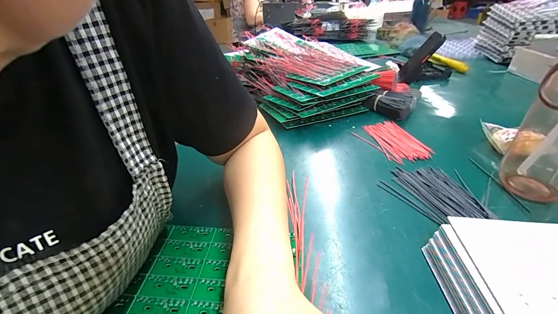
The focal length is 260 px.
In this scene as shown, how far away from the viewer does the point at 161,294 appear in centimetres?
23.2

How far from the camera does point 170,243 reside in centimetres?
27.7

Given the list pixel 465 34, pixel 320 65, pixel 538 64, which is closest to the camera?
pixel 320 65

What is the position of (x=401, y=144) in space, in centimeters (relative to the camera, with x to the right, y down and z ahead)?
(20.5, -2.0, 44.2)

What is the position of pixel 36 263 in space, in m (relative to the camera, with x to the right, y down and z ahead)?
(-0.141, 0.062, 0.153)

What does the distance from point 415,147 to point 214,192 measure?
1.063 ft

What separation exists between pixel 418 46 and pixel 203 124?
2.983ft

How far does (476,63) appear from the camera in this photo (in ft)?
3.00

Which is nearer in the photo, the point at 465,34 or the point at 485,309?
the point at 485,309

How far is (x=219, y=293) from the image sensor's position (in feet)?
0.76

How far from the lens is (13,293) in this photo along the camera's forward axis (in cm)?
14.8

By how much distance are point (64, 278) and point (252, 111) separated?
0.21 metres

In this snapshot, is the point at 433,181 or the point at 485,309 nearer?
the point at 485,309

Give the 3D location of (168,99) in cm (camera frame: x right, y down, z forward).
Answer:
(-9.3, -4.9, 22.3)

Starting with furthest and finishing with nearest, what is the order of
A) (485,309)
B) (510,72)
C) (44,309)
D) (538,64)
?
(510,72) → (538,64) → (485,309) → (44,309)

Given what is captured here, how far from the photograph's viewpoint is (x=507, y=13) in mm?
809

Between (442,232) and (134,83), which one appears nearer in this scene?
(134,83)

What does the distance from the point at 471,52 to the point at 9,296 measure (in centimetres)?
124.7

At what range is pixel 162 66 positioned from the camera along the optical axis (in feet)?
0.67

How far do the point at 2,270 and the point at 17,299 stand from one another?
0.071ft

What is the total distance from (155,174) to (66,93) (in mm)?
82

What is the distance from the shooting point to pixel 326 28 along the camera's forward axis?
1.15 metres

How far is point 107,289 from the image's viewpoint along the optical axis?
0.18m
